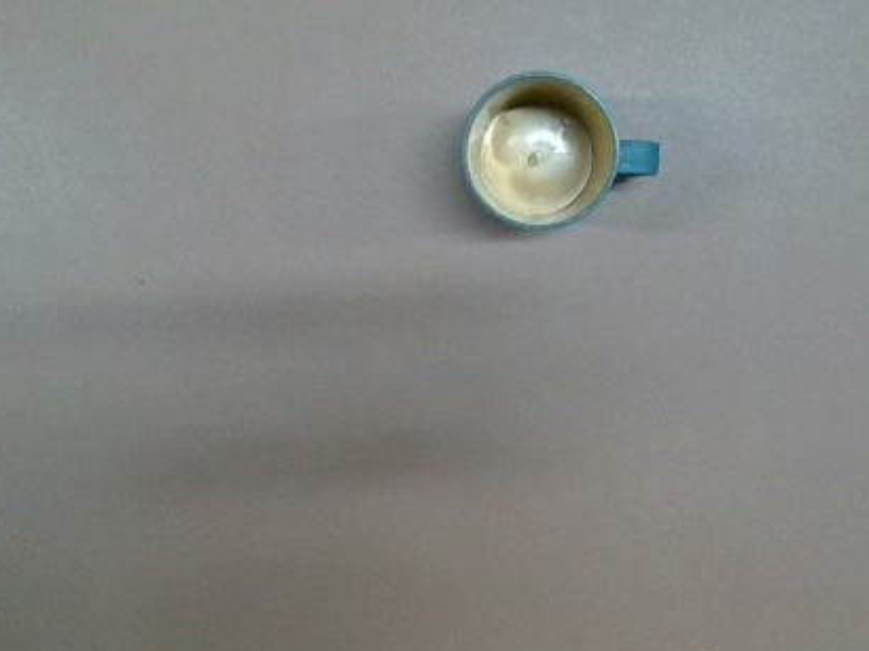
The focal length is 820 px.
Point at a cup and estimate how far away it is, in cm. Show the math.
Position in the image: (545, 155)
Opposite edges: (479, 102), (601, 198)
Apparent span = √((601 - 479)² + (198 - 102)²) = 155 px
Real span ≈ 9.0 cm
Distance from the camera = focal length × real span / apparent span = 820 × 9.0 / 155 = 47.6 cm
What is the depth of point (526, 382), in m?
0.557
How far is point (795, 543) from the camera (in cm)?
57.3
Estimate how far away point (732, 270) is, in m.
0.534
